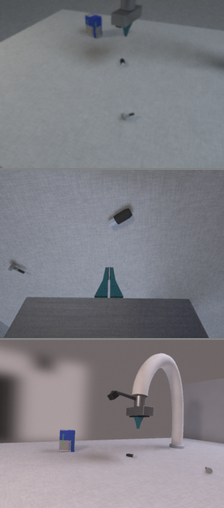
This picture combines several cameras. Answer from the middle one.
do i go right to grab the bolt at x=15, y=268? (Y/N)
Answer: N
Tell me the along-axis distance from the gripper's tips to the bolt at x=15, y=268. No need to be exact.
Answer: 5 inches
